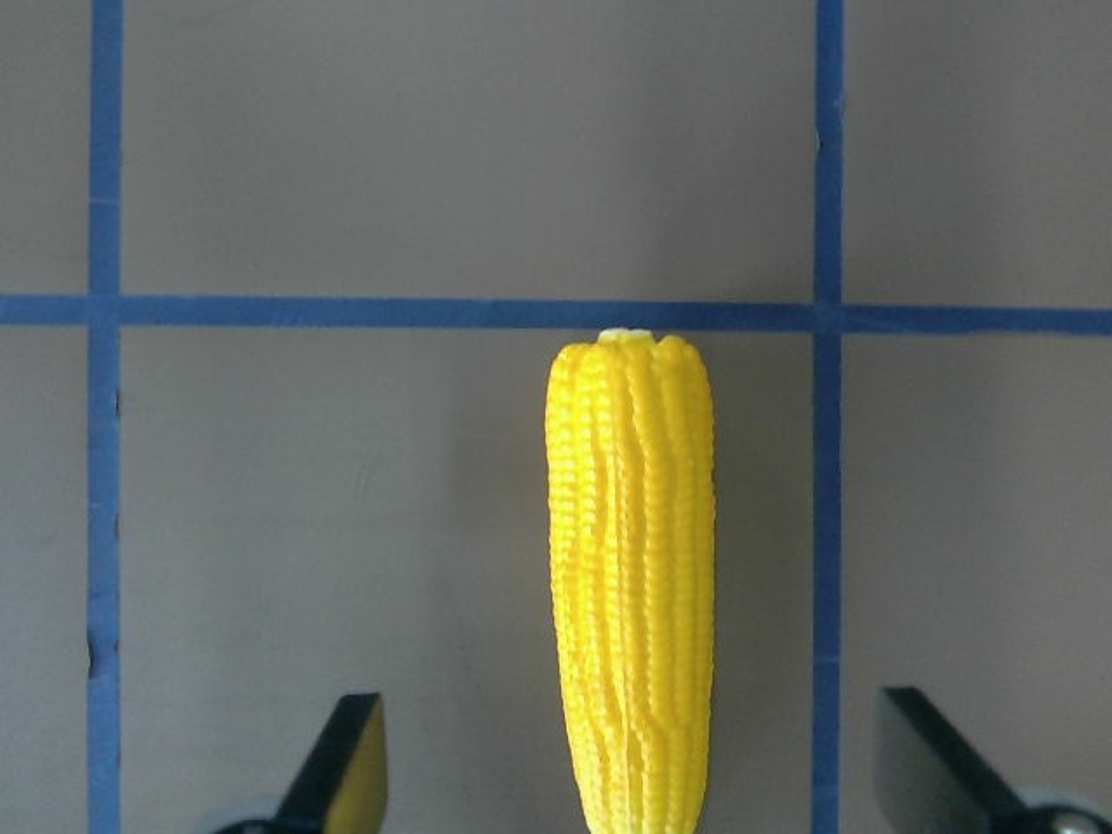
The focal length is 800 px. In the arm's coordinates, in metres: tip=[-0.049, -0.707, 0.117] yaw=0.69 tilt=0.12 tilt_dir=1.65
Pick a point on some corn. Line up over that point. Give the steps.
Corn: pixel (628, 412)
Spot straight below the gripper: (586, 616)
Gap right in the picture ≈ 0.012 m
Gap up in the picture ≈ 0.059 m
Picture right, in the arm's axes = (cos(yaw), sin(yaw)) = (cos(0.69), sin(0.69)) = (0.771, 0.637)
Picture up, in the arm's axes = (-sin(yaw), cos(yaw)) = (-0.637, 0.771)
Move = gap right × picture right + gap up × picture up = 0.012 × (0.771, 0.637) + 0.059 × (-0.637, 0.771) = (-0.028, 0.053) m
Goal = tip + move = (-0.049, -0.707) + (-0.028, 0.053) = (-0.077, -0.654) m
Length of the move = √((-0.028)² + 0.053²) = 0.060 m
Lined up before moving (within 0.02 m)? 0.060 ≥ 0.02, so no
